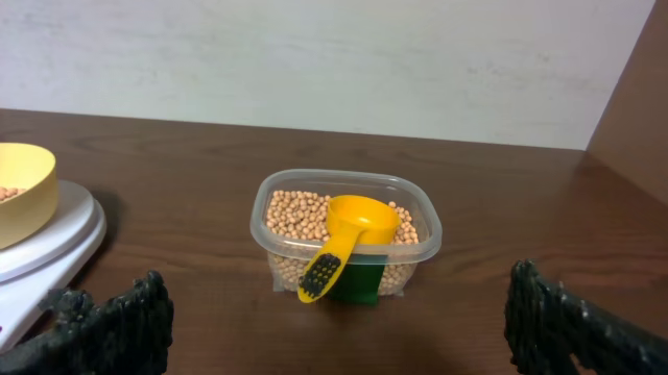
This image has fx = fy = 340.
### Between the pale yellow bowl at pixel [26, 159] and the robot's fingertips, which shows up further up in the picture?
The pale yellow bowl at pixel [26, 159] is further up in the picture.

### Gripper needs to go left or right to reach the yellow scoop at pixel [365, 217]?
Right.

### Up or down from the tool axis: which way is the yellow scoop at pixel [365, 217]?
To aim directly at the yellow scoop at pixel [365, 217], the end effector must shift, in its own frame, down.

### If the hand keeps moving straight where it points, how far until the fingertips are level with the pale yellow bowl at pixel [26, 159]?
Still 21.9 centimetres.

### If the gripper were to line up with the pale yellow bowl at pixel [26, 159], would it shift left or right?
Easy: left.

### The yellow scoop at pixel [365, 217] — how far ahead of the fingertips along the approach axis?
Approximately 20.2 centimetres.

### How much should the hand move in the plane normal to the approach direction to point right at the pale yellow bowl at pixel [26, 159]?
Move the gripper 28.3 centimetres to the left and 3.6 centimetres down.

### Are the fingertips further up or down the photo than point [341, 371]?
The fingertips are further up in the photo.

